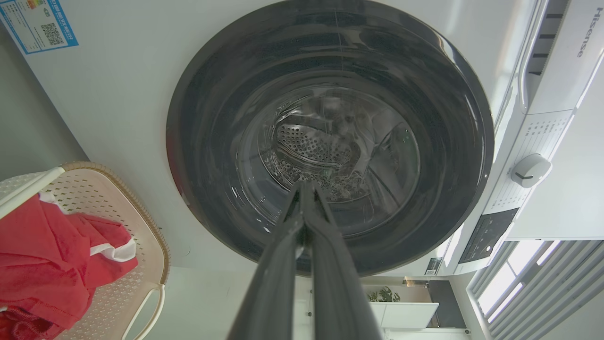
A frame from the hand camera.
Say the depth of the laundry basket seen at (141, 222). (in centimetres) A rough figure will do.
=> Looks like 43 centimetres.
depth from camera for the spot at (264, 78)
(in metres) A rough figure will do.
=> The depth is 0.31 metres.
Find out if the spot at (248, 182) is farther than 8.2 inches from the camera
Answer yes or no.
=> Yes.
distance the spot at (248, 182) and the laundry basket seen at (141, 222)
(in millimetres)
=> It's about 222 millimetres.
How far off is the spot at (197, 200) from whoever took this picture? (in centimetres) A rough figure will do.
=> It's 41 centimetres away.
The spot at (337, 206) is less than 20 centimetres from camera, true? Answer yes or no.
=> No.
